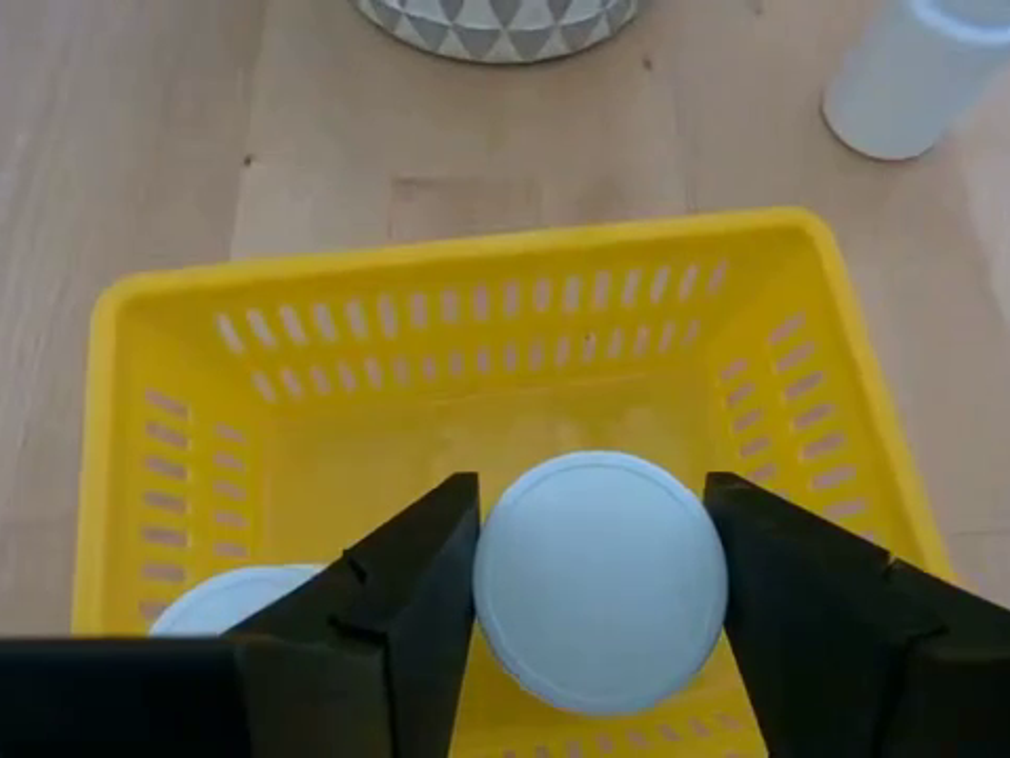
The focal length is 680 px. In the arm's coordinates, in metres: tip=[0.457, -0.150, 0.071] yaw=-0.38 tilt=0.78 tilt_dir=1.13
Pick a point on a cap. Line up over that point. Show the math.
Cap: at (541, 601)
Where the gripper would land: (592, 497)
Gap right in the image ≈ -0.009 m
Gap up in the image ≈ -0.018 m
Image right, in the arm's axes = (cos(yaw), sin(yaw)) = (cos(-0.38), sin(-0.38)) = (0.929, -0.371)
Image up, in the arm's axes = (-sin(yaw), cos(yaw)) = (0.371, 0.929)
Move = gap right * image right + gap up * image up = -0.009 * (0.929, -0.371) + (-0.018) * (0.371, 0.929) = (-0.015, -0.013) m
New position = tip + move = (0.457, -0.150) + (-0.015, -0.013) = (0.442, -0.163) m
Distance to move = sqrt((-0.015)^2 + (-0.013)^2) = 0.01985 m
Lined up before moving (within 0.02 m)? 0.01985 < 0.02, so yes
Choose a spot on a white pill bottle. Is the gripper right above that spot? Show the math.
White pill bottle: at (600, 580)
Where the gripper would land: (592, 497)
Gap right in the image ≈ -0.001 m
Gap up in the image ≈ -0.014 m
Image right, in the arm's axes = (cos(yaw), sin(yaw)) = (cos(-0.38), sin(-0.38)) = (0.929, -0.371)
Image up, in the arm's axes = (-sin(yaw), cos(yaw)) = (0.371, 0.929)
Move = gap right * image right + gap up * image up = -0.001 * (0.929, -0.371) + (-0.014) * (0.371, 0.929) = (-0.006, -0.013) m
New position = tip + move = (0.457, -0.150) + (-0.006, -0.013) = (0.451, -0.163) m
Distance to move = sqrt((-0.006)^2 + (-0.013)^2) = 0.014 m
Lined up (within 0.02 m)? 0.014 < 0.02, so yes
